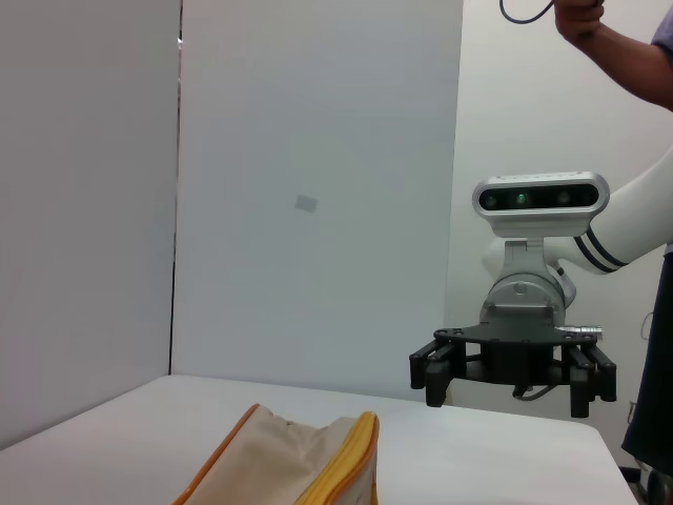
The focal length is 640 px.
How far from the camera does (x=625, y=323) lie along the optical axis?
162.5 centimetres

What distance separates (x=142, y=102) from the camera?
0.845m

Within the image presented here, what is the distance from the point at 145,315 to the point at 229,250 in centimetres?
14.9

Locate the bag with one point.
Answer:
(289, 467)

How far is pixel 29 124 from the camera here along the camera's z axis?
0.652m

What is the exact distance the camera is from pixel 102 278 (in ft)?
2.599

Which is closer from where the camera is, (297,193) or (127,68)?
(127,68)

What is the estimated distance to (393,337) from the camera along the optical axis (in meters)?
0.915

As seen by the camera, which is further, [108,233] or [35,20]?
[108,233]

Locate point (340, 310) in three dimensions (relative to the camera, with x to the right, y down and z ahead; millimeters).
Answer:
(15, 80, 926)

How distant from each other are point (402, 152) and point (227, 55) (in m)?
0.282

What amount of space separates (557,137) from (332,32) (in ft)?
2.870

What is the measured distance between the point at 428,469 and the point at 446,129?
18.08 inches

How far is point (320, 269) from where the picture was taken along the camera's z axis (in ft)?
3.039

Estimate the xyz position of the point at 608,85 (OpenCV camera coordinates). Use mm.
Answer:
(666, -407, 1547)

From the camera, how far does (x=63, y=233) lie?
2.349 feet

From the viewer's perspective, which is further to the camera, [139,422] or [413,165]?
[413,165]

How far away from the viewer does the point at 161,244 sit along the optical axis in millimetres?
923
